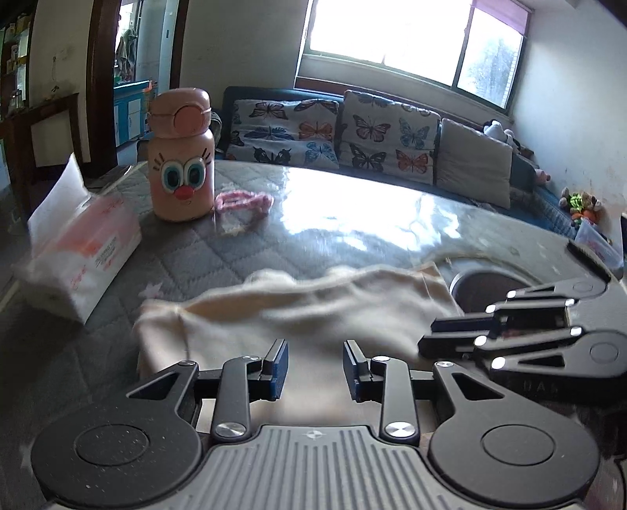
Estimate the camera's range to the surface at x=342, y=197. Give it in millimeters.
444
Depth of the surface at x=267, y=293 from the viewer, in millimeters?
218
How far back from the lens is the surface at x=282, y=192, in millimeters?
421
